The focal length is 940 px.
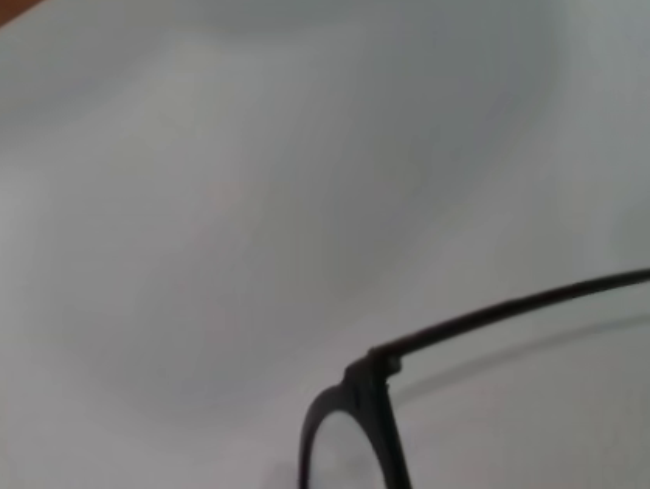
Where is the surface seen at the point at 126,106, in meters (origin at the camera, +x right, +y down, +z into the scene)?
(-0.051, -0.036, 0.241)

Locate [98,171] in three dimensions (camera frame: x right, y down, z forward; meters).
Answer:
(-0.057, -0.018, 0.234)

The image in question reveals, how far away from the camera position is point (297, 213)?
251mm

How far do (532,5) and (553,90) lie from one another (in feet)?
0.092

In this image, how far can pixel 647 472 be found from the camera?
10.53 inches

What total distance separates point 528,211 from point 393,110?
0.162 ft

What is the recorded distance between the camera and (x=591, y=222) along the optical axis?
28.4cm

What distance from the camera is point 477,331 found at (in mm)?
263

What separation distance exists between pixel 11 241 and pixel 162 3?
0.077m

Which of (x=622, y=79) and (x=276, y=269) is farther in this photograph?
(x=622, y=79)

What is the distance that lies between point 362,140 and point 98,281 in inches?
3.30

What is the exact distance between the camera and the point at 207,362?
234mm

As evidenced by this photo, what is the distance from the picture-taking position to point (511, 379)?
0.262m

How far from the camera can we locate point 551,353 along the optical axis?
26.8cm

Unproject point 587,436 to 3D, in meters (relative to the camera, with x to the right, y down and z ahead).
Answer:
(0.072, 0.053, 0.264)

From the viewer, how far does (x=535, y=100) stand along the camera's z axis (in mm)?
287

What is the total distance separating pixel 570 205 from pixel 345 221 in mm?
72

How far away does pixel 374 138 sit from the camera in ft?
0.869

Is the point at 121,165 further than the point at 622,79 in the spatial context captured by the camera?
No

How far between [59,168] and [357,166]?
0.264 feet
